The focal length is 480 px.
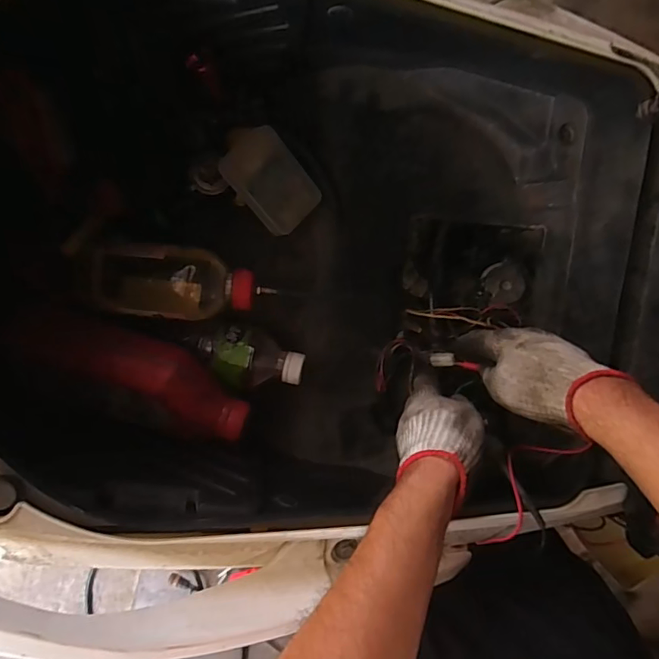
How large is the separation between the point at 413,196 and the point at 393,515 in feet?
1.173

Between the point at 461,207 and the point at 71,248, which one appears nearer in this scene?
the point at 71,248

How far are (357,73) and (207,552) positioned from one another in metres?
0.477

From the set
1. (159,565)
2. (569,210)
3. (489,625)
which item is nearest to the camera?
(159,565)

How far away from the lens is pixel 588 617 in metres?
0.506

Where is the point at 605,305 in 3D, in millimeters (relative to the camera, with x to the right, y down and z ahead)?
(267, -23, 467)

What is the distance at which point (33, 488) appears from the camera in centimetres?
31.5

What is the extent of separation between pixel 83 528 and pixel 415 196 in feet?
1.479

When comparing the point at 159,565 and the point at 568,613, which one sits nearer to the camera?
the point at 159,565

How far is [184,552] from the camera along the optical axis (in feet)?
1.256

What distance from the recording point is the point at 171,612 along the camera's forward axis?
13.43 inches

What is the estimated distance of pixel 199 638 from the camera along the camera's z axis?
1.103 ft

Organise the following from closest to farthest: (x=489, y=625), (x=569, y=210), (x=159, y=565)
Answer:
(x=159, y=565) < (x=489, y=625) < (x=569, y=210)

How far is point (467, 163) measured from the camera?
0.559 m

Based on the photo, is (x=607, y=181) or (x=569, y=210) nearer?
(x=607, y=181)

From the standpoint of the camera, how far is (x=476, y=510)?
0.455 meters

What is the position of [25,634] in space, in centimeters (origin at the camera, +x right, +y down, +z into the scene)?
(-18.4, 18.4, 29.2)

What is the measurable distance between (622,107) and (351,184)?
0.913 ft

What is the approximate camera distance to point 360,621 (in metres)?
0.283

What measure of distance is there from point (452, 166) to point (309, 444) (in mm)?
360

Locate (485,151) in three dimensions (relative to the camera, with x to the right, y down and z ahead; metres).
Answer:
(0.181, -0.206, 0.562)

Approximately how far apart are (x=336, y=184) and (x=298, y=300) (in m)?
0.129

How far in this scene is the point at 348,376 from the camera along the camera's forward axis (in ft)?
1.794
